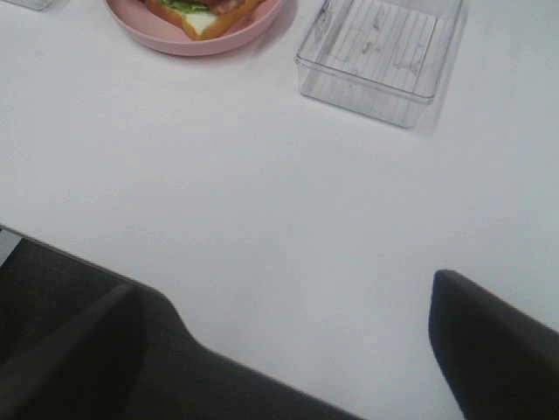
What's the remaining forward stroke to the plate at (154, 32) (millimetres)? 408
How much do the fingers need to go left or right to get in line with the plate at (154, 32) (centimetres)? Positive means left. 12.7
